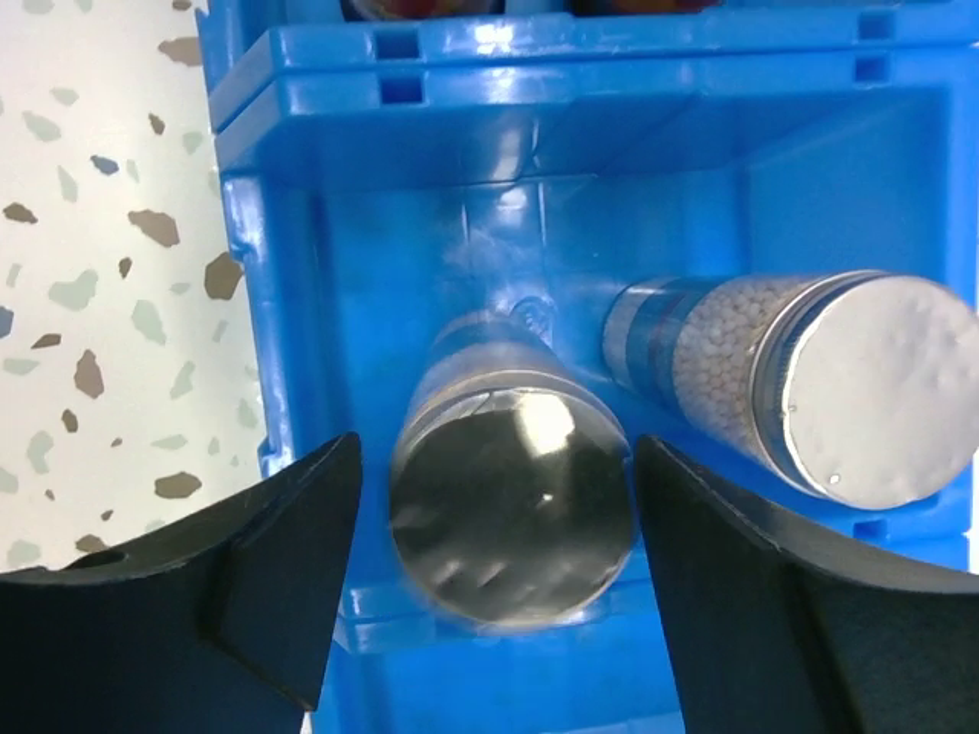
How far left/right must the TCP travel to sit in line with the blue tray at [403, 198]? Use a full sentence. In the left-right direction, the blue tray at [403, 198] is displaced from the claw by 4.3 cm to the left.
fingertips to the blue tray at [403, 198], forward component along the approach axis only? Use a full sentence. The axial distance from the jaws to the blue tray at [403, 198] is 15.0 cm.
